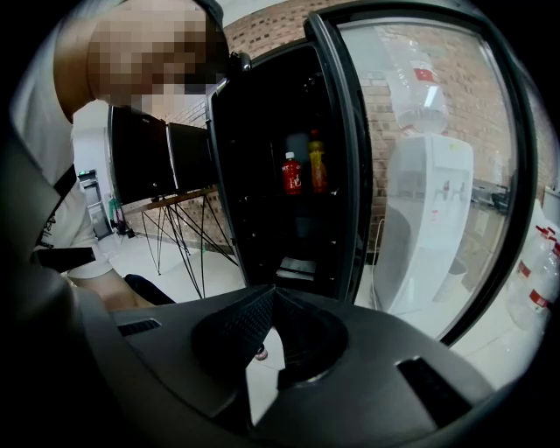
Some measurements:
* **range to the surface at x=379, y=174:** 29.3 in
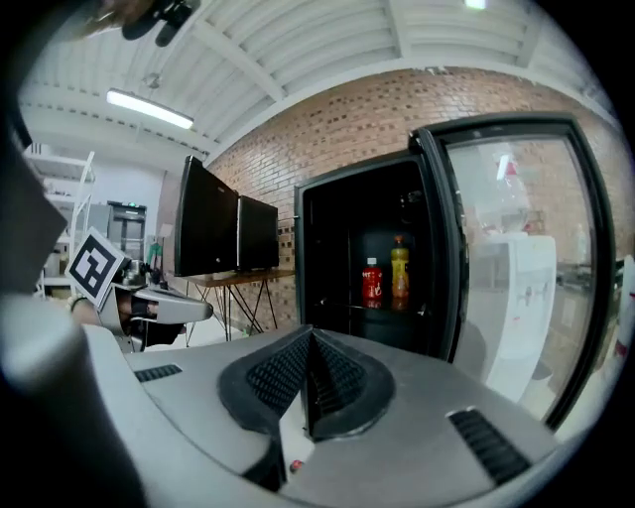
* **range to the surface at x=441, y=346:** 6.9 in
